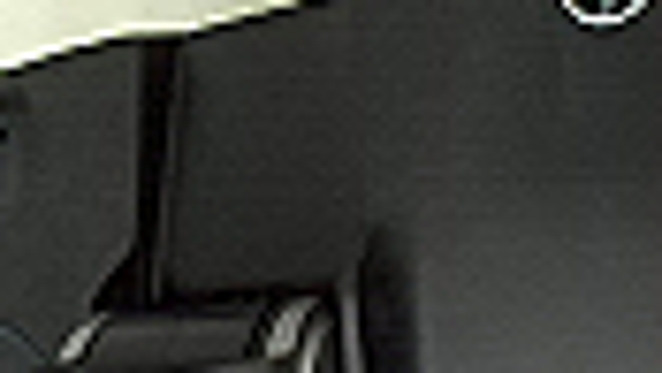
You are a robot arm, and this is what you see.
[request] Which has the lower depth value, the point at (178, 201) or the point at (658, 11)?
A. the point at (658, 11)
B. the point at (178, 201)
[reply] A
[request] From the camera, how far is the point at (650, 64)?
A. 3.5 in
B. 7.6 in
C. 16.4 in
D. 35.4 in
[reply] C
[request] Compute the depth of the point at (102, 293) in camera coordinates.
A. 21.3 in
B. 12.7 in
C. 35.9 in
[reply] A
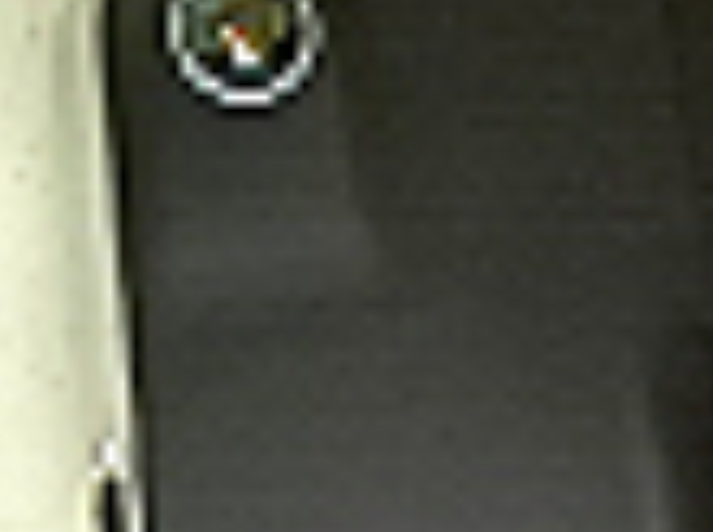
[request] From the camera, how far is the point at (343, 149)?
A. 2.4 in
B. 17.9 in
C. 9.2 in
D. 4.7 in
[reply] B
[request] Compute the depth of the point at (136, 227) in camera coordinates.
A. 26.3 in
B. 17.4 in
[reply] B
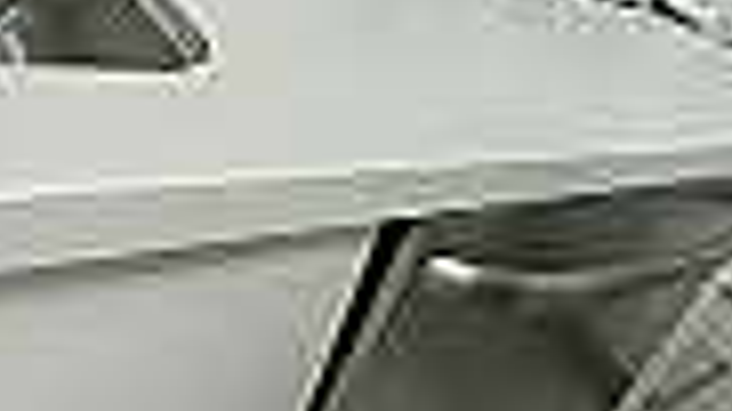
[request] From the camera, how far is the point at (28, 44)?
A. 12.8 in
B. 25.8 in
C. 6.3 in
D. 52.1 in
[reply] B
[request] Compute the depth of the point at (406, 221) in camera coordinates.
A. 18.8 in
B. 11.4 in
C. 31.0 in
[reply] A
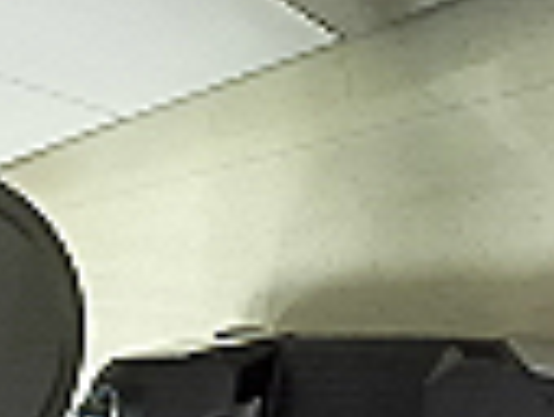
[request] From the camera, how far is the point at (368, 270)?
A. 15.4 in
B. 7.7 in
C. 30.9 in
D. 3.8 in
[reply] C
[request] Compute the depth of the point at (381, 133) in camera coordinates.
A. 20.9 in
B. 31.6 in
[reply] B
